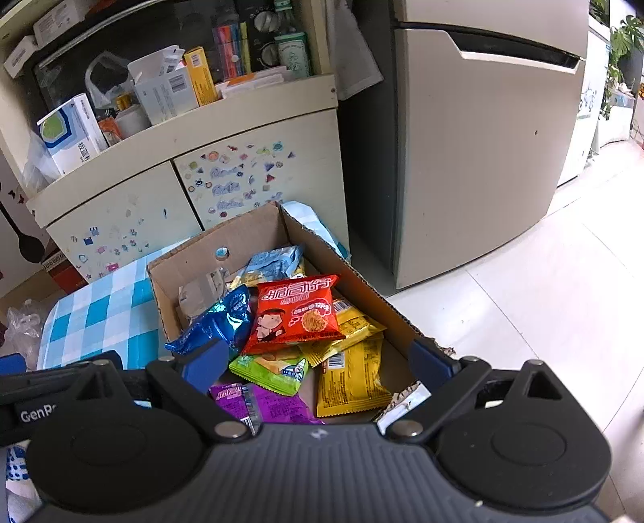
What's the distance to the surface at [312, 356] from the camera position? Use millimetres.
about 258 mm
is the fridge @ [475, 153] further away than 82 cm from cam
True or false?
false
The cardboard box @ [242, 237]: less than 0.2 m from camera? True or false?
false
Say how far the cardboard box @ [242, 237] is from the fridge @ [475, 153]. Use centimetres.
about 41.1 cm
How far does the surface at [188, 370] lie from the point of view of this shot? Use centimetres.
about 9.0 cm
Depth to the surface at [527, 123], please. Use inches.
about 16.9 in
